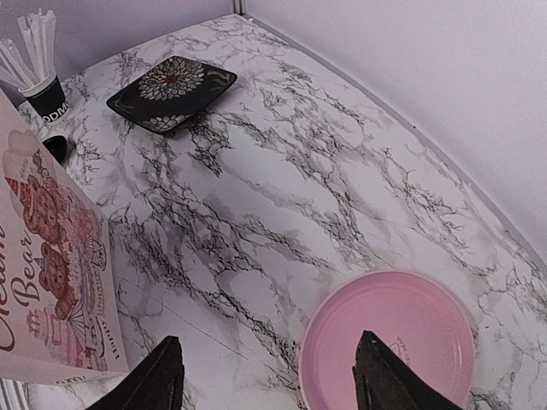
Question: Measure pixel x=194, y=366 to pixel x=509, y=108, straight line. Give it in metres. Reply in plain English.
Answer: I'd say 0.518m.

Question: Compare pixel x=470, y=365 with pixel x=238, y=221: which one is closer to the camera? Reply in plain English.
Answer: Pixel x=470, y=365 is closer.

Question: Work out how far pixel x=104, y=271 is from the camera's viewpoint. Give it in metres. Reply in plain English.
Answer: Maybe 0.305m.

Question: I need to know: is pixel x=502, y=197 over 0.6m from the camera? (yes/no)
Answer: no

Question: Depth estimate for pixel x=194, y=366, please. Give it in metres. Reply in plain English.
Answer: Roughly 0.271m from the viewpoint.

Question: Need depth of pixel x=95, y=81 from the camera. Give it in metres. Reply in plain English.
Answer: I'd say 0.581m.

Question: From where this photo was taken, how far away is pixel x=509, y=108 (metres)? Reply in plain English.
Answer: Looks like 0.301m.

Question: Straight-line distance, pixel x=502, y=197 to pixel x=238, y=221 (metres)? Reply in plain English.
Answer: It's about 0.420m.

